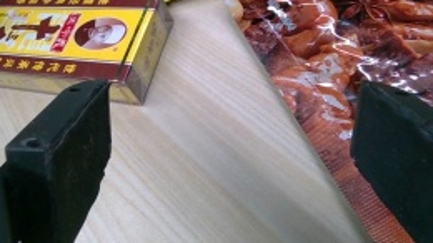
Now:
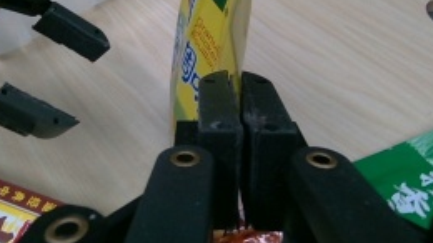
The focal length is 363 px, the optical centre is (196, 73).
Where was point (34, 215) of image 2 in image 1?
[75, 8]
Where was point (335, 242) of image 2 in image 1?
on the gripper
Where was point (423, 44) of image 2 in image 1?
out of view
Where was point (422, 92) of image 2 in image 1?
out of view
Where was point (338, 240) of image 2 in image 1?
on the gripper
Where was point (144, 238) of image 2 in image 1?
on the gripper
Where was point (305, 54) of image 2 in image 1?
out of view
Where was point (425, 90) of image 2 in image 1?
out of view
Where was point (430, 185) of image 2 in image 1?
out of view
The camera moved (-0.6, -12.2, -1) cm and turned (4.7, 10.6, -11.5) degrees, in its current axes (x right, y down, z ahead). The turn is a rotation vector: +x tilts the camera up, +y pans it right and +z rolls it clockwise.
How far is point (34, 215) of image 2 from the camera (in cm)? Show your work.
In image 1: (75, 8)
Lens distortion: small
Corrected for the turn = (75, 8) rotated by (-4.7, -10.6, 11.5) degrees = (11, 3)
Parallax in y = 3 - 215 = -212 px
Pixels from centre = 3 - 73 = -70 px
Depth = (focal length * move down - pixels from centre * move ahead) / parallax = (363 * (-12.2) - (-70) * (-1)) / (-212) = (-4428.6 - 70) / (-212) = -4498.6 / (-212) = 21.2 cm
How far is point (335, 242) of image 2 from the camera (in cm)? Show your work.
In image 1: it moves with the camera, so can't triangulate
Estimated depth ≈ 5.1 cm
